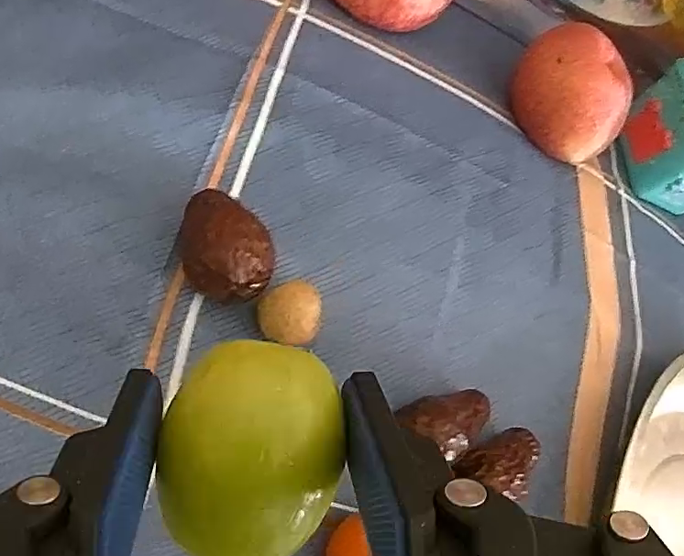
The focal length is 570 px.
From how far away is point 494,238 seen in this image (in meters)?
0.273

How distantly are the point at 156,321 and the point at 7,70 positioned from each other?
0.125m

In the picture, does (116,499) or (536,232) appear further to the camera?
(536,232)

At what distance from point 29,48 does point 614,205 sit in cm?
34.5

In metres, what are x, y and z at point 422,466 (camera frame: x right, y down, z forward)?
(0.014, 0.030, 0.087)

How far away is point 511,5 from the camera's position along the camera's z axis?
33.9cm

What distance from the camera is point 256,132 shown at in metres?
0.234

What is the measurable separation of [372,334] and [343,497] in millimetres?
66

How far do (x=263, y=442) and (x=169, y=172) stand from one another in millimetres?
146

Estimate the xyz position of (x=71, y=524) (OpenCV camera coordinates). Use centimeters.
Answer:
(-3.7, 3.6, 6.8)

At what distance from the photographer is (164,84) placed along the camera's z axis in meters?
0.222

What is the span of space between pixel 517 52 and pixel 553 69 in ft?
0.263

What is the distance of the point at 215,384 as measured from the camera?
10.3 centimetres

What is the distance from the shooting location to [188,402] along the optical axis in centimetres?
10.1

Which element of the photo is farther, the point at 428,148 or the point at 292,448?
the point at 428,148

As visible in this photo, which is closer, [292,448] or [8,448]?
[292,448]

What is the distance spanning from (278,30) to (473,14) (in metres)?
0.162

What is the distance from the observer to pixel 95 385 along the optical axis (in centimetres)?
17.6

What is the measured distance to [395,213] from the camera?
251mm

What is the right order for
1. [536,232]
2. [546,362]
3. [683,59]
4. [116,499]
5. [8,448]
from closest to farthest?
[116,499] < [8,448] < [546,362] < [536,232] < [683,59]

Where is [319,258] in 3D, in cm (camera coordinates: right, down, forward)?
(-0.9, -0.8, 22.8)

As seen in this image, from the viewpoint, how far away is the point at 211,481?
94 mm

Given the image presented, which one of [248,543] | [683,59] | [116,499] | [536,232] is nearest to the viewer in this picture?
[116,499]
